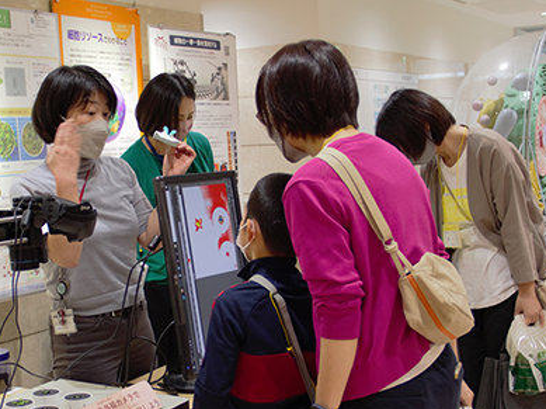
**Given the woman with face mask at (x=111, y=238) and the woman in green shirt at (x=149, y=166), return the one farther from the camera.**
the woman in green shirt

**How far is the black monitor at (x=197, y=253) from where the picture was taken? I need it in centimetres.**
approx. 227.1 cm

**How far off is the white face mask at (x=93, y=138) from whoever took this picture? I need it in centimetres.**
approx. 233.3 cm

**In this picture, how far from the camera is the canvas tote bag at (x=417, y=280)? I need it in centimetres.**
approx. 188.1 cm

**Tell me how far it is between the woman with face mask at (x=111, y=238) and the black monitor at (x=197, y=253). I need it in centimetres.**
approx. 24.8 cm

